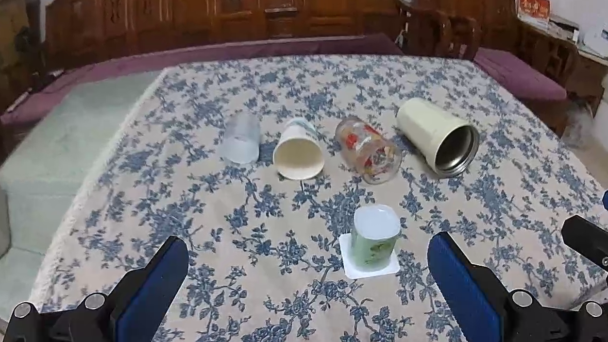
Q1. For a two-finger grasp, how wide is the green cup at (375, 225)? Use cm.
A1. 4.6 centimetres

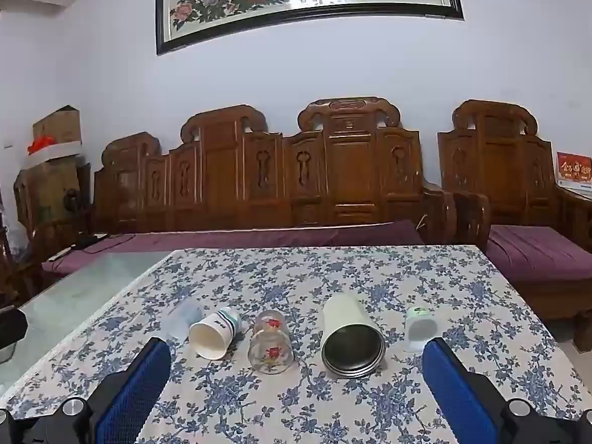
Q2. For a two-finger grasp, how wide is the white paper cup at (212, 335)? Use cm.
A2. 6.3 centimetres

